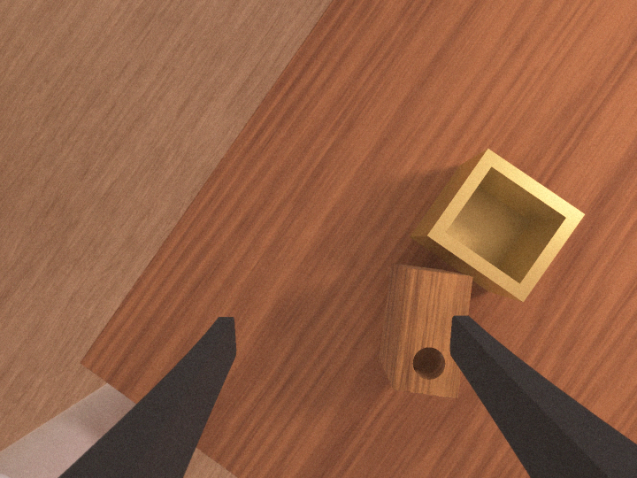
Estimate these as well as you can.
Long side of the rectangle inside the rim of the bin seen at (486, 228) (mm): 61
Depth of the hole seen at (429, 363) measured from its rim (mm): 20
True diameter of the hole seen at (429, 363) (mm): 21
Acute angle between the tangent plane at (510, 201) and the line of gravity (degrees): 1
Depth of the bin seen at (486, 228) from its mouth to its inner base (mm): 40
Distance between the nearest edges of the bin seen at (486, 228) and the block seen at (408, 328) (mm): 7
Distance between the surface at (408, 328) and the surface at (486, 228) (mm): 113
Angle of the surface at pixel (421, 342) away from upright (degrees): 90
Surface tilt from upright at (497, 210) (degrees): 90
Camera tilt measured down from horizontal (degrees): 89
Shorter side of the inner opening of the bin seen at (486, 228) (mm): 55
